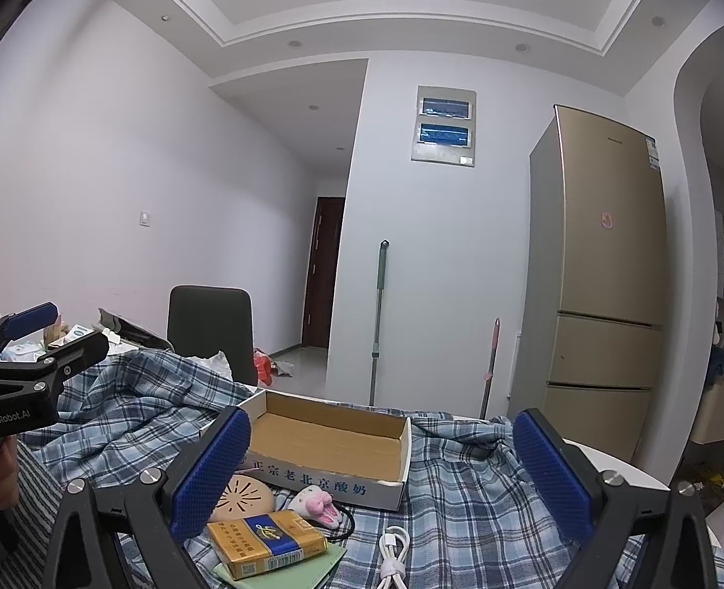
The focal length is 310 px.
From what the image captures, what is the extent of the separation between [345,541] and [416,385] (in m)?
1.323

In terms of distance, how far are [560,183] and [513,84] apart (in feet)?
3.195

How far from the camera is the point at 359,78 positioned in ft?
6.101

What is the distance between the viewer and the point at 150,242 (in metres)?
1.702

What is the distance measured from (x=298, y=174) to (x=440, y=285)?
9.855 feet

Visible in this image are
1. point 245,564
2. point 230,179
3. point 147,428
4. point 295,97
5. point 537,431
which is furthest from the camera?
point 230,179

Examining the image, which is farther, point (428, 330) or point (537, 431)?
point (428, 330)

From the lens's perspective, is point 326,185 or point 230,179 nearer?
point 230,179

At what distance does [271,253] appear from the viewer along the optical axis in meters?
3.398

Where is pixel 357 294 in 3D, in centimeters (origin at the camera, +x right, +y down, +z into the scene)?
(-2.4, -0.1, 157.1)

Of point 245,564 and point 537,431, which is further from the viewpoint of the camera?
point 245,564

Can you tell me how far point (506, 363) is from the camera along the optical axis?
1398 mm

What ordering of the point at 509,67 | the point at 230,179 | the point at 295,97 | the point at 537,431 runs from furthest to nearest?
the point at 230,179 > the point at 295,97 > the point at 509,67 > the point at 537,431

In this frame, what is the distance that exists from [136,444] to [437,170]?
1.607m

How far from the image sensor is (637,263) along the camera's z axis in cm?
82.0

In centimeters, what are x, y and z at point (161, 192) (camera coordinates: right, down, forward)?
(-135.4, -70.8, 172.2)

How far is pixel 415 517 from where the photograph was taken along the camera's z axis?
0.255 meters

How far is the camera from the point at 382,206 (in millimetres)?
1555

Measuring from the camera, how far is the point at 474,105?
144.0 centimetres

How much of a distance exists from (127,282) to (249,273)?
1491 mm

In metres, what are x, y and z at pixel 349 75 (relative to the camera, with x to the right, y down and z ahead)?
(-0.110, -1.553, 1.821)

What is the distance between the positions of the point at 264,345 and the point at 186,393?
3123 millimetres

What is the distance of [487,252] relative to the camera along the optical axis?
1434mm
